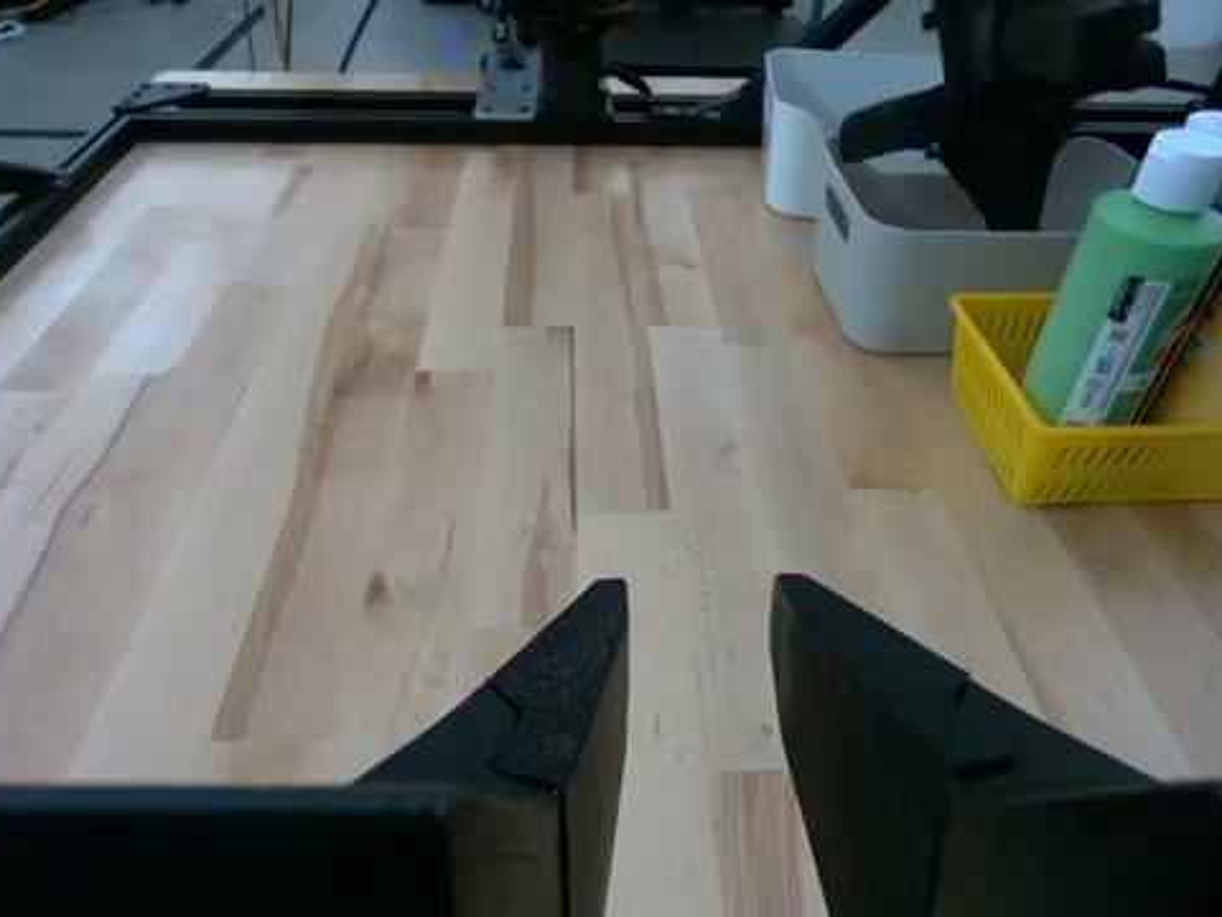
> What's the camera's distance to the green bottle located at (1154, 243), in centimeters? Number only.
30.6
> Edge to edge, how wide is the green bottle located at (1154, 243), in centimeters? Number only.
4.9
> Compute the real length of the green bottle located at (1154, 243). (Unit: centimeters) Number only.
12.2
